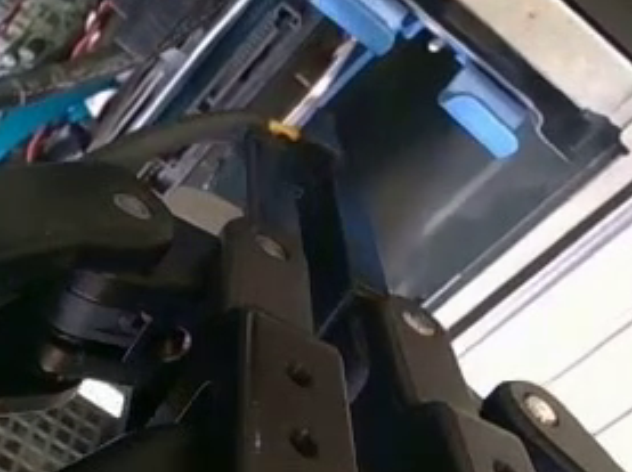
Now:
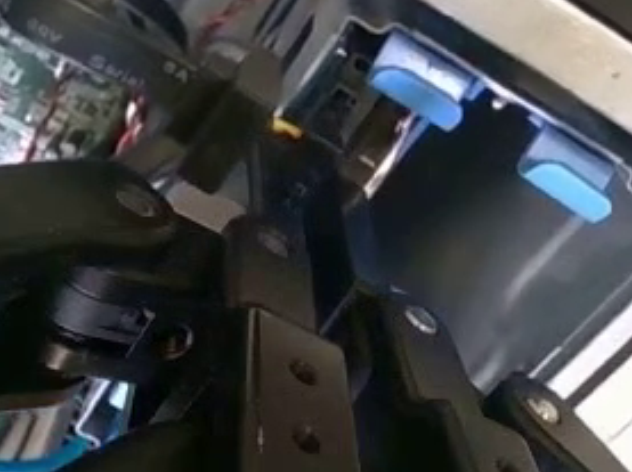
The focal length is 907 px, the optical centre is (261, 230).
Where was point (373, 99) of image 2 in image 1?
[315, 21]
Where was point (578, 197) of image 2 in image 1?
[491, 134]
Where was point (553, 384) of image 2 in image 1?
[446, 306]
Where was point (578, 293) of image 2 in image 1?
[481, 228]
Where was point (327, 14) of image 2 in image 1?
out of view
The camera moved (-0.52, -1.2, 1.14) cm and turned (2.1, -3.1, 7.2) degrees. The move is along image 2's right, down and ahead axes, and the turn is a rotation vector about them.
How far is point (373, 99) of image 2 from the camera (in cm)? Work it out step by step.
Same point in image 1: (315, 21)
Lens distortion: small
Corrected for the turn = (315, 21) rotated by (-2.1, 3.1, -7.2) degrees = (339, 47)
Parallax in y = 47 - 99 = -52 px
Pixels from centre = 47 - 230 = -183 px
Depth = (focal length × move down - pixels from centre × move ahead) / parallax = (907 × (-1.2) - (-183) × 1.14) / (-52) = (-1088.4 - (-208.62)) / (-52) = -879.78 / (-52) = 16.9 cm
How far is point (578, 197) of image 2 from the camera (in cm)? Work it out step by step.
Same point in image 1: (491, 134)
Lens distortion: small
Corrected for the turn = (491, 134) rotated by (-2.1, 3.1, -7.2) degrees = (531, 135)
Parallax in y = 135 - 197 = -62 px
Pixels from centre = 135 - 230 = -95 px
Depth = (focal length × move down - pixels from centre × move ahead) / parallax = (907 × (-1.2) - (-95) × 1.14) / (-62) = (-1088.4 - (-108.3)) / (-62) = -980.1 / (-62) = 15.8 cm
